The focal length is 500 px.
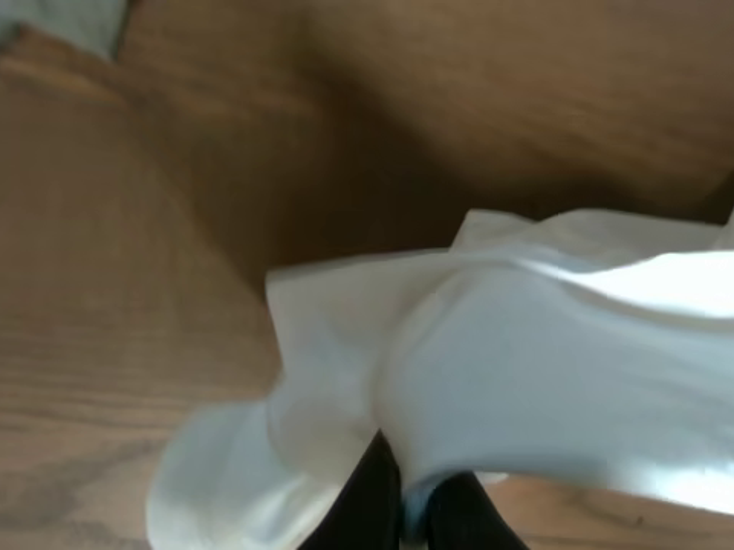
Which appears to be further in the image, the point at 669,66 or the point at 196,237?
the point at 669,66

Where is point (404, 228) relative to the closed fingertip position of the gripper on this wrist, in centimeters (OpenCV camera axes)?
(1.6, -6.3, 21.9)

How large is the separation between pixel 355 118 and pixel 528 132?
12.2cm

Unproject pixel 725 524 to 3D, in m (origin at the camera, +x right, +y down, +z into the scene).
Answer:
(0.253, 0.177, 0.324)

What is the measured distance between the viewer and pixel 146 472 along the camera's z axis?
271mm

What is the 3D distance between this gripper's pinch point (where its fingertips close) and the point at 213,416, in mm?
208

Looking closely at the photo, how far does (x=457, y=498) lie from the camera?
0.064 meters

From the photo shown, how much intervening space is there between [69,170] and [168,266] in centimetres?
7.4

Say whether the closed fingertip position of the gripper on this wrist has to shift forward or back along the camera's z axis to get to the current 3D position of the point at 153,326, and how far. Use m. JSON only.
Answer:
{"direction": "forward", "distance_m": 0.187}

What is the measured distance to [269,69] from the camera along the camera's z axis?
0.314 meters

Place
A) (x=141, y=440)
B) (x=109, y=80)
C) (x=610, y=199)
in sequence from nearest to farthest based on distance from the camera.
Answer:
(x=141, y=440)
(x=109, y=80)
(x=610, y=199)

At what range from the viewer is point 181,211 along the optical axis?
29.3 cm

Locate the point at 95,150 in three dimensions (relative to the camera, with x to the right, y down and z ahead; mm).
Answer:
(-149, -69, 290)

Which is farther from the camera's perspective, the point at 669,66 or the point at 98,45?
the point at 669,66

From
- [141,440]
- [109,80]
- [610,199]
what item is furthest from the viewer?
[610,199]

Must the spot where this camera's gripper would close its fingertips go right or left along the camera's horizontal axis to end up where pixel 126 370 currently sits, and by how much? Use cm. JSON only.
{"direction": "left", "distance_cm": 13.6}

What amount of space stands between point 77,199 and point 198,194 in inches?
2.42

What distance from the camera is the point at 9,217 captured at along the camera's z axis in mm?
278

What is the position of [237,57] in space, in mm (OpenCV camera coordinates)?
(-78, -133, 311)

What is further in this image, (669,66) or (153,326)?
(669,66)

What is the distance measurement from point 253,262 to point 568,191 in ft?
0.715

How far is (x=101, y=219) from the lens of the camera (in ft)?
0.935

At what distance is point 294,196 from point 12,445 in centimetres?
19.2

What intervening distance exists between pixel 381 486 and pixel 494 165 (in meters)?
0.295

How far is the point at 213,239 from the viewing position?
0.293 m

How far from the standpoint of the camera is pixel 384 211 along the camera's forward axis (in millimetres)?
313

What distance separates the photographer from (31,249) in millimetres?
277
